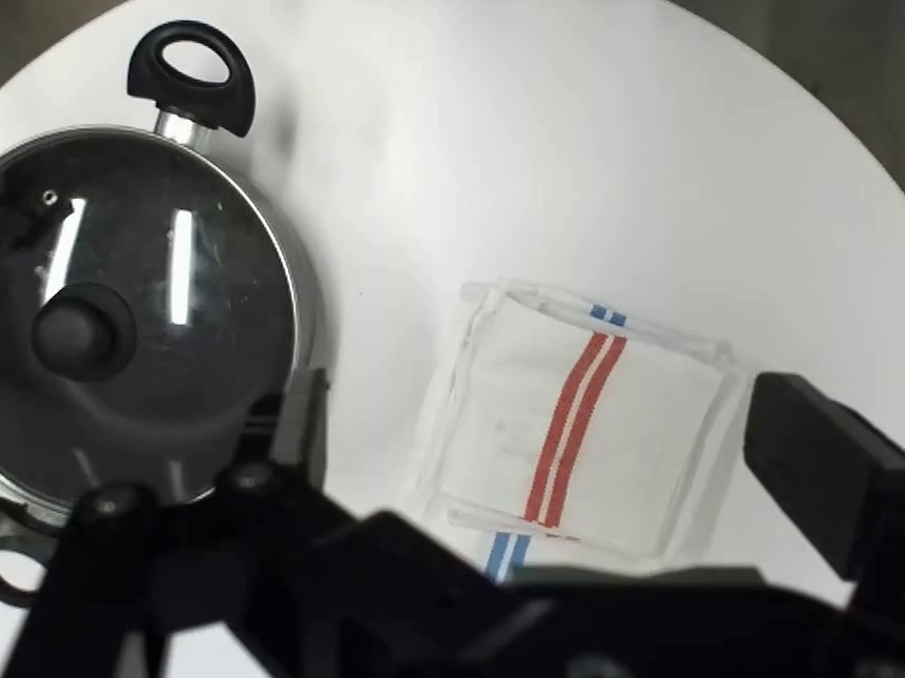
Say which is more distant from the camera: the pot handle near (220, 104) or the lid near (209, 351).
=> The lid is deeper.
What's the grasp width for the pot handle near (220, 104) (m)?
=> Maybe 0.054 m.
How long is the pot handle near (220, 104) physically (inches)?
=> Roughly 3.0 in at its longest.
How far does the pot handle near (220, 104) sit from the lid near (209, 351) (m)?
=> About 0.204 m, straight-line.
